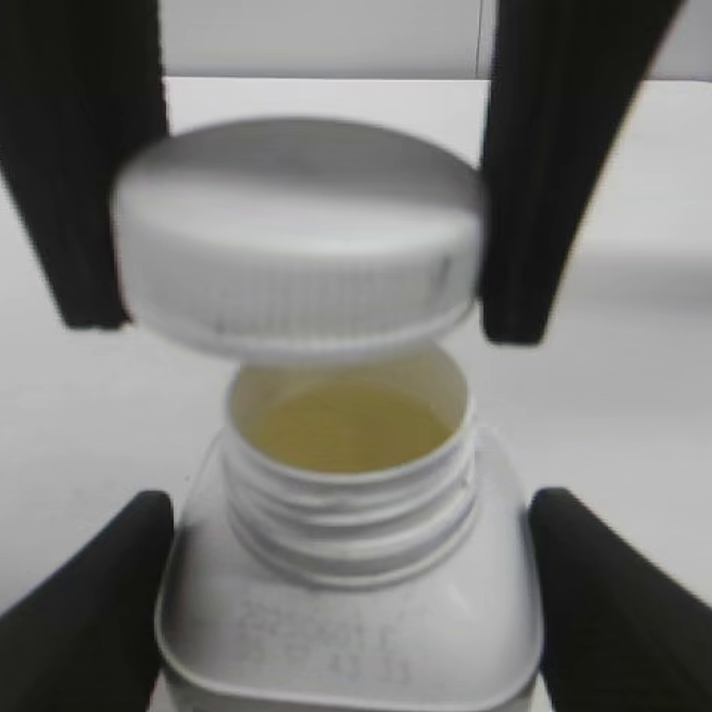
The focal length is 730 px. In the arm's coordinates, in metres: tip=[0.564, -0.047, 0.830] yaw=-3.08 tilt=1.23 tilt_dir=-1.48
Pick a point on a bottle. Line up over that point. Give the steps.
Bottle: pixel (350, 570)
Where the gripper would land: (352, 547)
Gap right in the picture ≈ 0.001 m
Gap up in the picture ≈ -0.018 m
Picture right, in the arm's axes = (cos(yaw), sin(yaw)) = (cos(-3.08), sin(-3.08)) = (-0.998, -0.062)
Picture up, in the arm's axes = (-sin(yaw), cos(yaw)) = (0.062, -0.998)
Move = gap right · picture right + gap up · picture up = 0.001 · (-0.998, -0.062) + (-0.018) · (0.062, -0.998) = (-0.002, 0.018) m
New position = tip + move = (0.564, -0.047) + (-0.002, 0.018) = (0.562, -0.029) m
Distance to move = √((-0.002)² + 0.018²) = 0.018 m
Lined up before moving (within 0.02 m)? 0.018 < 0.02, so yes
